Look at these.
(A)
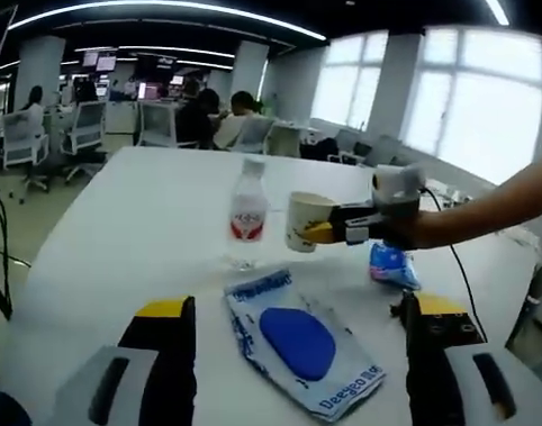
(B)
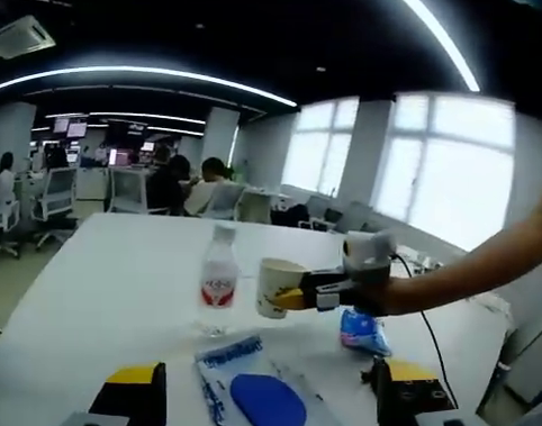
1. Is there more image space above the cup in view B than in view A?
yes
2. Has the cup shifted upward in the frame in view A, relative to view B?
yes
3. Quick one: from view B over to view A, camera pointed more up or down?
down
